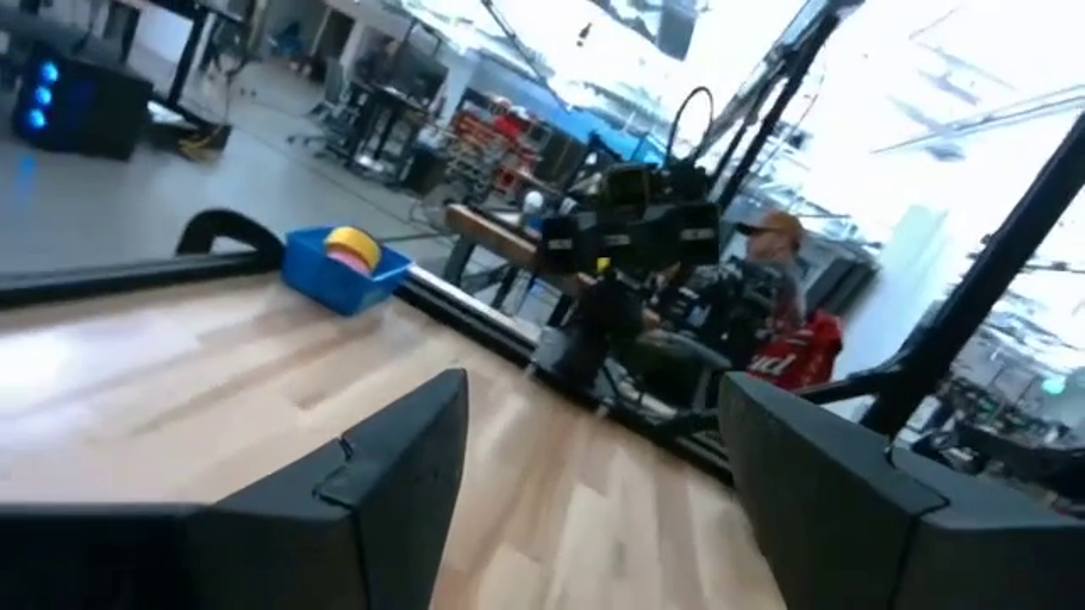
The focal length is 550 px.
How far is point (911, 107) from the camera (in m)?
4.189
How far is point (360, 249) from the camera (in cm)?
64.1
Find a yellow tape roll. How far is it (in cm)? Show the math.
Pixel: (348, 238)
Edge pixels: (330, 233), (380, 256)
Size in the image = sqrt((380 - 330)^2 + (256 - 233)^2) = 55 px
True size: about 6.1 cm
Depth = focal length * true size / size in the image = 550 * 6.1 / 55 = 61.0 cm
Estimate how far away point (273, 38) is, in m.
5.179
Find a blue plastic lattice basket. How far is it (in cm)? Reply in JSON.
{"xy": [348, 290], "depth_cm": 61.7}
